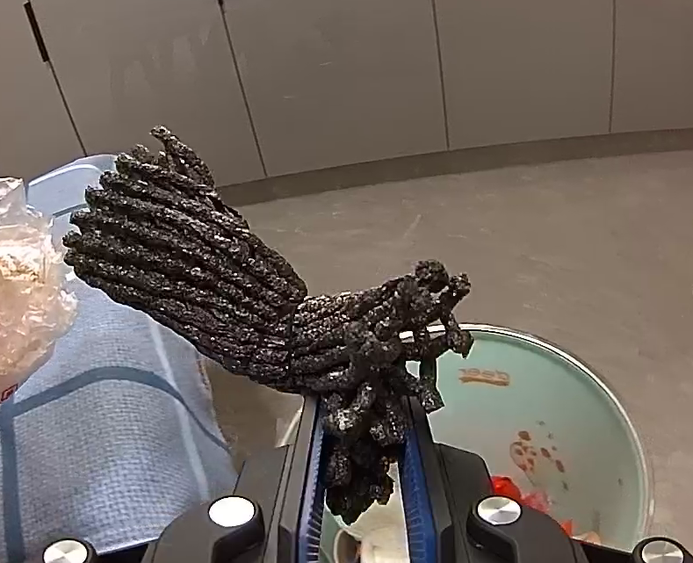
Between pixel (684, 104) and pixel (663, 300), the one closer to the camera is pixel (663, 300).
The camera's distance to pixel (646, 302) comes out to eighty-five centimetres.
Measured point to point, pixel (625, 341) and pixel (663, 170) are fifty-eight centimetres apart.
The camera is separated from pixel (184, 46) by one hundred two centimetres.
Taking pixel (524, 2) as the reference, pixel (663, 170) is farther away by seventeen centimetres.
The direct distance between pixel (184, 46) and pixel (646, 302) works out to one hundred three centimetres.
A string stretched from pixel (524, 2) to pixel (684, 104) would measure fifty centimetres.
